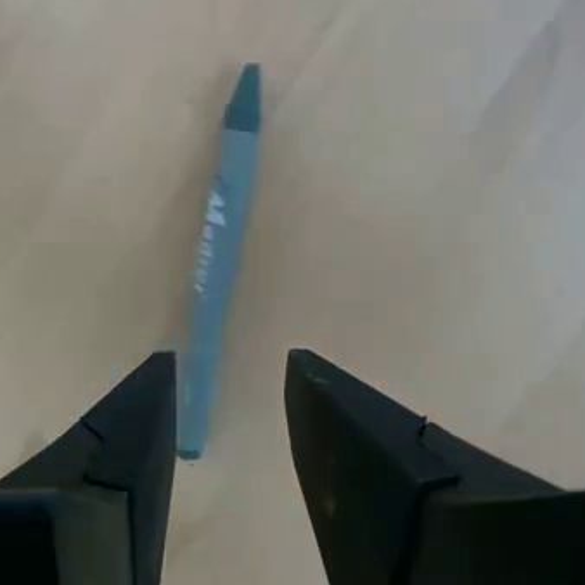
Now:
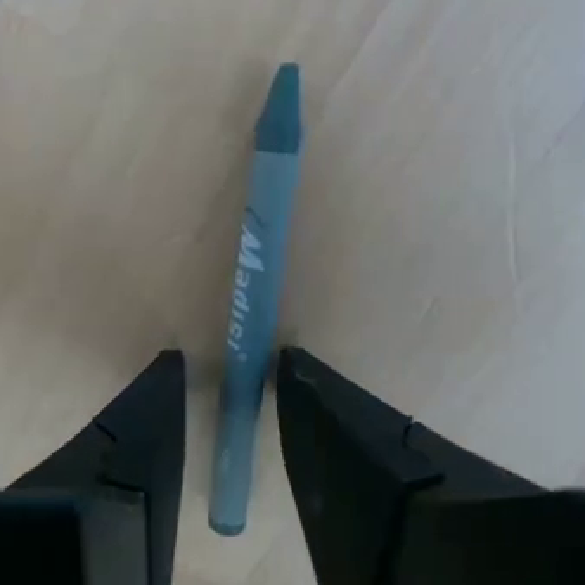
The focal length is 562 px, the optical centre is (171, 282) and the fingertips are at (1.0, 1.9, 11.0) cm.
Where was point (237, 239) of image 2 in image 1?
[205, 203]
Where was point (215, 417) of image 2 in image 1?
[181, 353]
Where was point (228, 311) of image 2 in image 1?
[195, 262]
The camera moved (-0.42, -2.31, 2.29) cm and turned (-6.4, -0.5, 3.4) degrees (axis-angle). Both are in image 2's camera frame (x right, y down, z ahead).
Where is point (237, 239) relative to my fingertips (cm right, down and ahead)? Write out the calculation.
Same point in image 1: (205, 203)
Lens distortion: small
With the camera's turn undone = (205, 203) rotated by (6.4, 0.5, -3.4) degrees = (204, 136)
Parallax in y = 136 - 239 = -103 px
Pixels from centre = 136 - 282 = -146 px
Depth = (focal length · move down - pixels from centre · move ahead) / parallax = (562 · (-2.31) - (-146) · 2.29) / (-103) = (-1298.22 - (-334.34)) / (-103) = -963.88 / (-103) = 9.4 cm
Right of the camera = (x - centre x) · depth / focal length = (237 - 171) · 9.4 / 562 = 1.1 cm
Down from the camera = (y - centre y) · depth / focal length = (239 - 282) · 9.4 / 562 = -0.7 cm
From the fingertips = (right, down, depth) - fingertips = (1.1, -0.7, 9.4) - (1.0, 1.9, 11.0) = (0.1, -2.6, -1.6) cm
Between the fingers? no
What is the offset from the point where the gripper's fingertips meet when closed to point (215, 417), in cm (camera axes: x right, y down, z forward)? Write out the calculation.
Same point in image 1: (181, 353)
Lens distortion: small
With the camera's turn undone = (181, 353) rotated by (6.4, 0.5, -3.4) degrees = (188, 289)
Parallax in y = 289 - 417 = -128 px
Pixels from centre = 289 - 282 = 7 px
Depth = (focal length · move down - pixels from centre · move ahead) / parallax = (562 · (-2.31) - 7 · 2.29) / (-128) = (-1298.22 - 16.03) / (-128) = -1314.25 / (-128) = 10.3 cm
Right of the camera = (x - centre x) · depth / focal length = (215 - 171) · 10.3 / 562 = 0.8 cm
Down from the camera = (y - centre y) · depth / focal length = (417 - 282) · 10.3 / 562 = 2.5 cm
From the fingertips = (right, down, depth) - fingertips = (0.8, 2.5, 10.3) - (1.0, 1.9, 11.0) = (-0.2, 0.6, -0.7) cm
Between the fingers? yes
